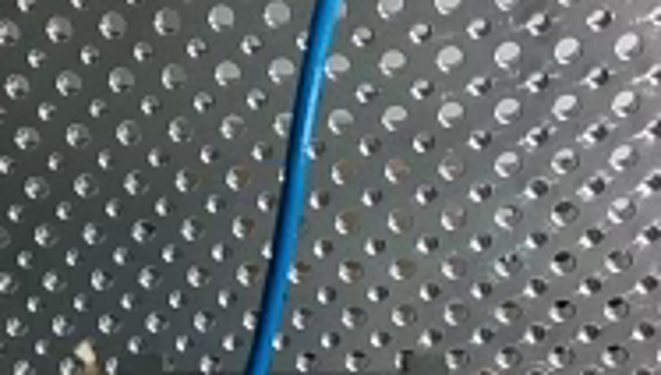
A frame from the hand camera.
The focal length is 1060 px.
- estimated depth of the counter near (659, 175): 16in
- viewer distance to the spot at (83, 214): 16in
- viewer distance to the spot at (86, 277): 17in
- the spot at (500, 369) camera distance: 17in
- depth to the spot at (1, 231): 16in
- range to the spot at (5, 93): 16in
